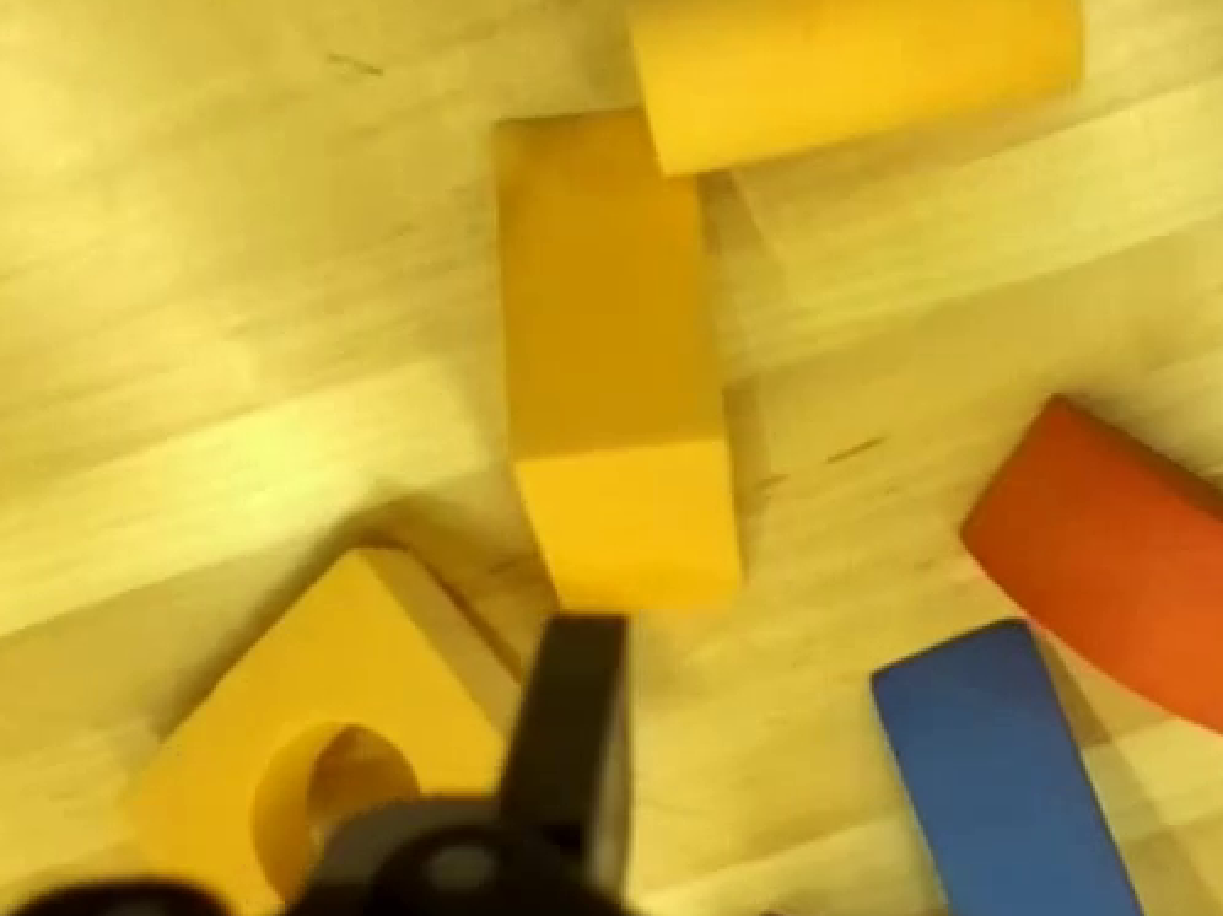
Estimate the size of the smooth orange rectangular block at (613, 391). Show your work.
Real size ≈ 9.6 cm
Endpoints: (586, 117), (635, 610)
Size in the image = √((635 - 586)² + (610 - 117)²) = 495 px
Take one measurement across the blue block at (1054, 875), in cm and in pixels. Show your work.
Real size ≈ 3.6 cm
Endpoints: (954, 915), (1117, 851)
Size in the image = √((1117 - 954)² + (915 - 851)²) = 175 px
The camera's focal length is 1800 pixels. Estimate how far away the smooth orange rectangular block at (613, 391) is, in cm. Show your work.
Distance from the camera = focal length · real size / size in the image = 1800 · 9.6 / 495 = 34.9 cm
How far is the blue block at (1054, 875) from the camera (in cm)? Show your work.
Distance from the camera = focal length · real size / size in the image = 1800 · 3.6 / 175 = 37.0 cm
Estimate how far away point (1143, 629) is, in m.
0.339
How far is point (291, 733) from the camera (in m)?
0.345
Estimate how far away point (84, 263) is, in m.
0.339
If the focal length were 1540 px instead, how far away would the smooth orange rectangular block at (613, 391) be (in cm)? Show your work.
Distance from the camera = focal length · real size / size in the image = 1540 · 9.6 / 495 = 29.9 cm
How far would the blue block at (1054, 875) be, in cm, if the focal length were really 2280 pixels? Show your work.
Distance from the camera = focal length · real size / size in the image = 2280 · 3.6 / 175 = 46.9 cm
